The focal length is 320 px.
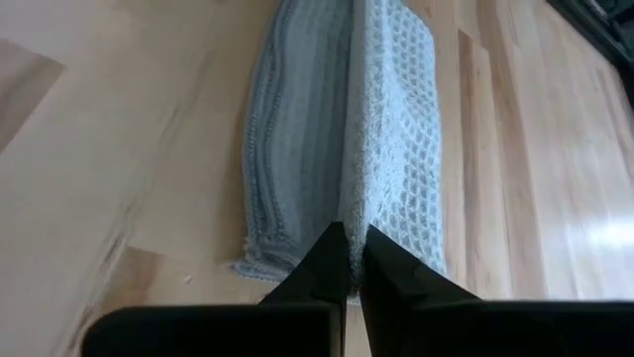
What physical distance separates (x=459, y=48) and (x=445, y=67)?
42 millimetres

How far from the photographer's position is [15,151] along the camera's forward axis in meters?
0.10

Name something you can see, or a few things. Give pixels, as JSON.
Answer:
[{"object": "towel", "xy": [397, 129]}]

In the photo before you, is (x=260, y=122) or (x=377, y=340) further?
(x=260, y=122)

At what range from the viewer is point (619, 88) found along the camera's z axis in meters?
0.51

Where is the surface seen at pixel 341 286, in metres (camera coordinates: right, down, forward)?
(0.004, 0.021, 0.064)

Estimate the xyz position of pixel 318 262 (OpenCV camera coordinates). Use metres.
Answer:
(0.000, 0.019, 0.075)

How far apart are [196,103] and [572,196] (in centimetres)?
33.6

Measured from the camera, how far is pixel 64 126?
0.11 metres

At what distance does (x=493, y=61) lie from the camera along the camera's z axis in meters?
0.31

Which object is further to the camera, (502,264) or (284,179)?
(502,264)

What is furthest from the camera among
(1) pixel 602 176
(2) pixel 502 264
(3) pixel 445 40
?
(1) pixel 602 176

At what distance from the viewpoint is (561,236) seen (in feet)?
0.87

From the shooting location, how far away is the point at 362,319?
146 mm

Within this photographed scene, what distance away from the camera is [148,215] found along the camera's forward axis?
4.59 inches

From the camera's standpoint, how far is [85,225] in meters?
0.11

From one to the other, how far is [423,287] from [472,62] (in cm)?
28.0

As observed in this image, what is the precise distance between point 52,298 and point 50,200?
0.03 metres
